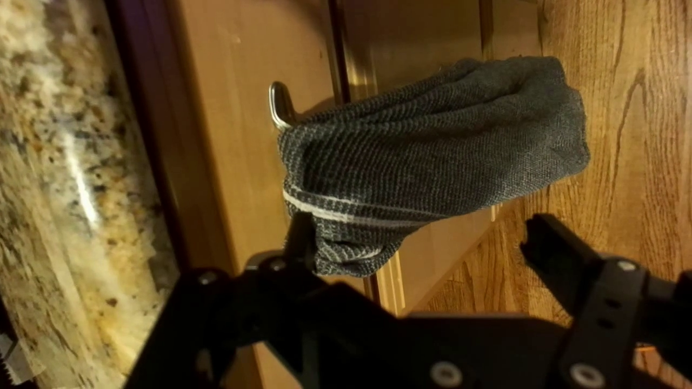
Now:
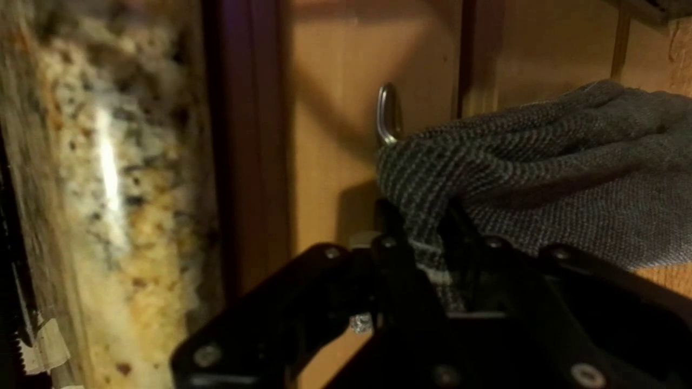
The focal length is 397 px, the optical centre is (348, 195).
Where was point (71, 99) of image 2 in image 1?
[46, 130]
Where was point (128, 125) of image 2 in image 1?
[87, 141]
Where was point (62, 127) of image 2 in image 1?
[42, 148]
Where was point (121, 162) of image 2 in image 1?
[86, 165]
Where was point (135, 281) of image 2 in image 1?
[109, 241]
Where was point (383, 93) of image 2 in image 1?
[272, 90]
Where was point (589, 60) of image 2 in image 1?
[456, 35]
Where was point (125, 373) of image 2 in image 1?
[113, 305]
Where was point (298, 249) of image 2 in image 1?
[226, 216]
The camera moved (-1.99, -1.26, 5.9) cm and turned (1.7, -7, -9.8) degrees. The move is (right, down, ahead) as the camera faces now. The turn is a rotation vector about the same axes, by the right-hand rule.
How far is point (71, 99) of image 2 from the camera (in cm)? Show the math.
Match in image 1: (46, 130)
Lens distortion: small
Without the rotation = (46, 130) rotated by (-1.7, 7, 9.8) degrees = (130, 104)
Disparity in x = 130 - 71 = 59 px
Pixels from centre = 130 - 348 = -218 px
Depth = (focal length * move right - pixels from centre * move ahead) / disparity = (397 * (-1.99) - (-218) * 5.9) / 59 = (-790.03 - (-1286.2)) / 59 = 496.17 / 59 = 8.4 cm
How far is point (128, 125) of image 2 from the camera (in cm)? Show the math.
Match in image 1: (87, 141)
Lens distortion: small
Without the rotation = (87, 141) rotated by (-1.7, 7, 9.8) degrees = (163, 120)
Disparity in x = 163 - 128 = 35 px
Pixels from centre = 163 - 348 = -185 px
Depth = (focal length * move right - pixels from centre * move ahead) / disparity = (397 * (-1.99) - (-185) * 5.9) / 35 = (-790.03 - (-1091.5)) / 35 = 301.47 / 35 = 8.6 cm
